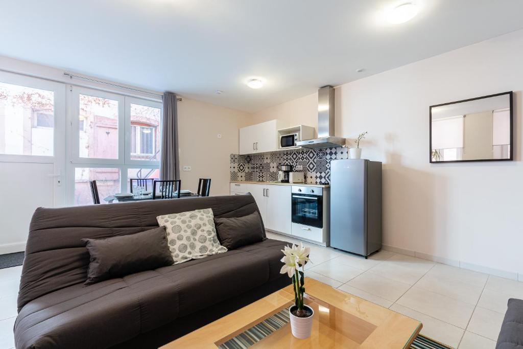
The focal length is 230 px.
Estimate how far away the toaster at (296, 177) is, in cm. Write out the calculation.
Opposite edges: (288, 177), (304, 177)
True size ~ 29.7 cm
Size in pixels = 304 - 288 = 16 px
Distance from the camera = focal length * true size / size in pixels = 230 * 29.7 / 16 = 426.9 cm
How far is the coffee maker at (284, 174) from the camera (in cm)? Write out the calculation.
Opposite edges: (287, 164), (282, 182)
True size ~ 37.7 cm
Size in pixels = sqrt((287 - 282)**2 + (182 - 164)**2) = 19 px
Distance from the camera = focal length * true size / size in pixels = 230 * 37.7 / 19 = 456.4 cm
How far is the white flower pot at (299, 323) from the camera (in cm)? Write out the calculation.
Opposite edges: (303, 305), (303, 339)
True size ~ 15.9 cm
Size in pixels = 339 - 305 = 34 px
Distance from the camera = focal length * true size / size in pixels = 230 * 15.9 / 34 = 107.6 cm
